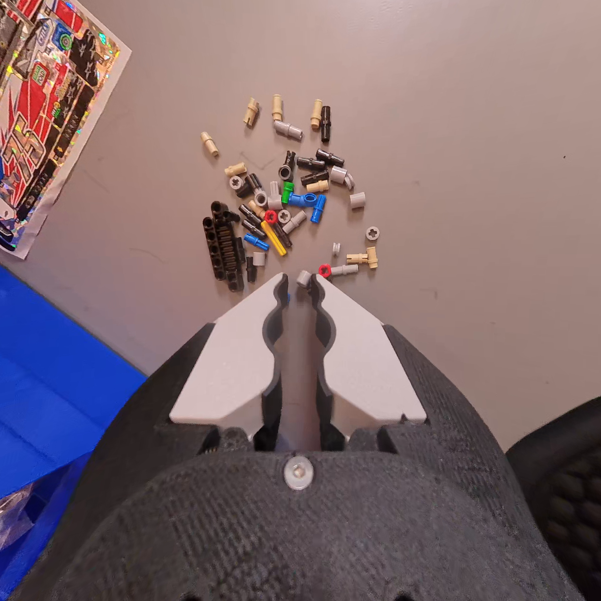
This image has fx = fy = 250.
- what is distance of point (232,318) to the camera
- It's 9.8 centimetres away.
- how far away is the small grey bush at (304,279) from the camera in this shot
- Roughly 15.5 centimetres from the viewpoint.
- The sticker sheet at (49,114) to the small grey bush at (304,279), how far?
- roughly 19.5 centimetres
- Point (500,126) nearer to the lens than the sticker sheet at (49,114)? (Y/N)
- Y
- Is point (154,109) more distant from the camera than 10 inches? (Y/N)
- N
